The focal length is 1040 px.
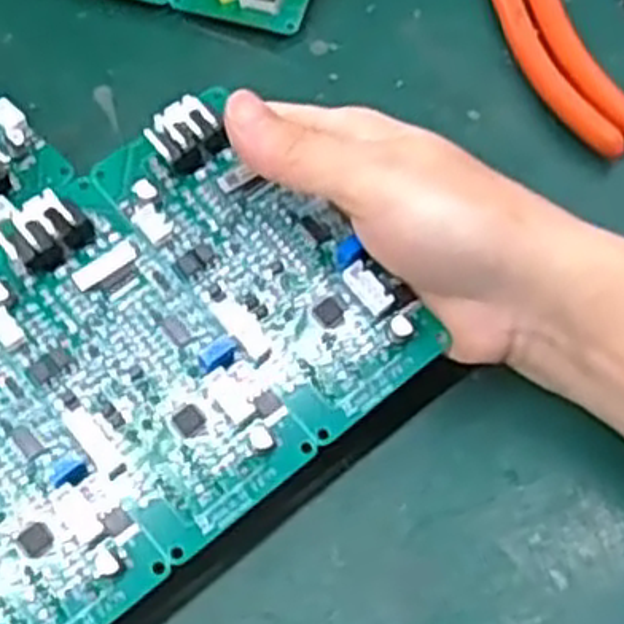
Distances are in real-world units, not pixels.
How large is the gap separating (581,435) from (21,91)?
22.9cm

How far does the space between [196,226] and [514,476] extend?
0.388 ft

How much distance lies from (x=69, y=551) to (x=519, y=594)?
0.124m

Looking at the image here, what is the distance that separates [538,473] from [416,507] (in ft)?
0.125

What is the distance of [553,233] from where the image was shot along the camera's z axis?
27.1cm

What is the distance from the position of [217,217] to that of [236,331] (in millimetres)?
36

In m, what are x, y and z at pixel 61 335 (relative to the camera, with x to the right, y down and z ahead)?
(-0.069, 0.006, 0.284)

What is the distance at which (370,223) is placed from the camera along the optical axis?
0.905ft

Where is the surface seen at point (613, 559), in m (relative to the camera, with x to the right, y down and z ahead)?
(0.084, 0.070, 0.296)

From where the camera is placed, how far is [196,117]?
29.5 cm

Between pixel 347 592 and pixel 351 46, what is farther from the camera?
pixel 351 46

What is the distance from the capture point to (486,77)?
37.3 cm

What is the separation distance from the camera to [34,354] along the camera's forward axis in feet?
0.920

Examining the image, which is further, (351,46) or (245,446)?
(351,46)

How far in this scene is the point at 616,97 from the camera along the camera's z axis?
1.168 ft

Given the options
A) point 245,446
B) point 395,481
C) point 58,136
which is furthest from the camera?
point 58,136

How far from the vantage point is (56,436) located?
0.899 ft

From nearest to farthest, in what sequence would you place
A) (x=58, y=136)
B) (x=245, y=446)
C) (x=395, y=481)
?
(x=245, y=446)
(x=395, y=481)
(x=58, y=136)

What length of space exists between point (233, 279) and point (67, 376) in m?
0.054

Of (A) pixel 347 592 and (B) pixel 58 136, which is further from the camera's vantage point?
(B) pixel 58 136

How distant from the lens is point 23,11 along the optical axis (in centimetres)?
39.1

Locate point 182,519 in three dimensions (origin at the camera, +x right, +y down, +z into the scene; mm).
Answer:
(-34, 54, 271)

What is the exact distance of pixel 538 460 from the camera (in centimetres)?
31.0
